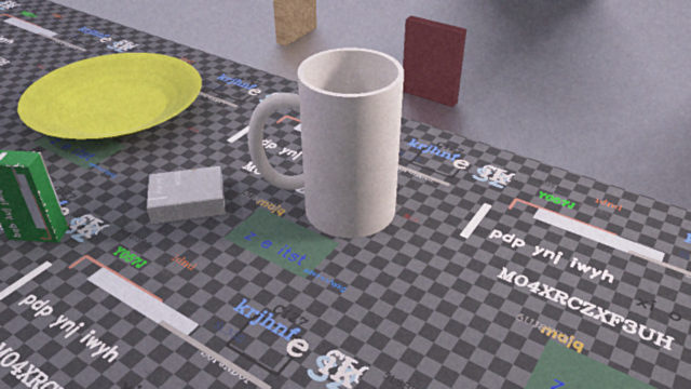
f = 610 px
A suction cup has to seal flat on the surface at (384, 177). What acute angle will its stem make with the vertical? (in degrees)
about 90°
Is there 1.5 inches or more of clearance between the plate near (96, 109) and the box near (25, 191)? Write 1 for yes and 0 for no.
1
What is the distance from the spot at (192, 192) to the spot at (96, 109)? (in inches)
about 7.4 inches
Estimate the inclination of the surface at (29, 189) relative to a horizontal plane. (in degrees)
about 90°
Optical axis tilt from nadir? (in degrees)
about 52°
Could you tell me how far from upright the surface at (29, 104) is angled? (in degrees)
about 60°
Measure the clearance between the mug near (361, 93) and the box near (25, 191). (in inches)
about 5.4 inches
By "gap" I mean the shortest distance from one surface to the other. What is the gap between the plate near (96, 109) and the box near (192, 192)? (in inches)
about 2.3 inches
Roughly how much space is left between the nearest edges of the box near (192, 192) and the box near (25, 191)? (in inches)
about 2.3 inches
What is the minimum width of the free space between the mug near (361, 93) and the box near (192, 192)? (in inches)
about 1.4 inches
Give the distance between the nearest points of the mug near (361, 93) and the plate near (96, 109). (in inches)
about 5.2 inches
